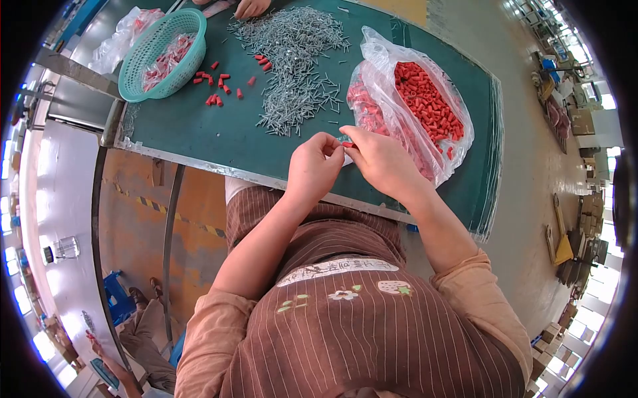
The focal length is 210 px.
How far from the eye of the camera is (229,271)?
271mm

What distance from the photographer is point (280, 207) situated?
0.913 ft

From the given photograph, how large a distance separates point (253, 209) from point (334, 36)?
466mm

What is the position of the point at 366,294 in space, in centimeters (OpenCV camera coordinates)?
(5.2, 9.7, 19.6)

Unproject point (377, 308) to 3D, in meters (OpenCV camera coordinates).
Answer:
(0.059, 0.103, 0.175)

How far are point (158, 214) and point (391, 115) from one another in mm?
1467

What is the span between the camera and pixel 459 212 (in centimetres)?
46.3

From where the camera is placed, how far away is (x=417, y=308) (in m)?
0.177

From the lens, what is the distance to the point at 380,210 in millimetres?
436

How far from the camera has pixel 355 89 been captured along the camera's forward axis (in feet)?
1.253

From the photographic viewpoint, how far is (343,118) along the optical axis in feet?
1.356

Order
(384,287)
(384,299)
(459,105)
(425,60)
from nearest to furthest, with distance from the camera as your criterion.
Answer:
(384,299)
(384,287)
(425,60)
(459,105)

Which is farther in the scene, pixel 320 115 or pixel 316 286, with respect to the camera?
pixel 320 115

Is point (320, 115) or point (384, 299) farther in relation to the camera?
point (320, 115)

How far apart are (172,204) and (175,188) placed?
0.110 meters

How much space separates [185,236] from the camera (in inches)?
45.81

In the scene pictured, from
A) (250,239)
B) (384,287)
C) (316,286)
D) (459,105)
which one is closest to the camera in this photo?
(384,287)

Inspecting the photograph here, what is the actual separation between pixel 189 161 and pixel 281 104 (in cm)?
24.8

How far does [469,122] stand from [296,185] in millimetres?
459

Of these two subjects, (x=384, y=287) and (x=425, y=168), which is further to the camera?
(x=425, y=168)

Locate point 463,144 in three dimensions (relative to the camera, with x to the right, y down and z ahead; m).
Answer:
(0.347, -0.139, 0.380)

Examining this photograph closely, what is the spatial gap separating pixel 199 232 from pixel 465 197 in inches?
55.27

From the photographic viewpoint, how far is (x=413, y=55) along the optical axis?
1.073 ft
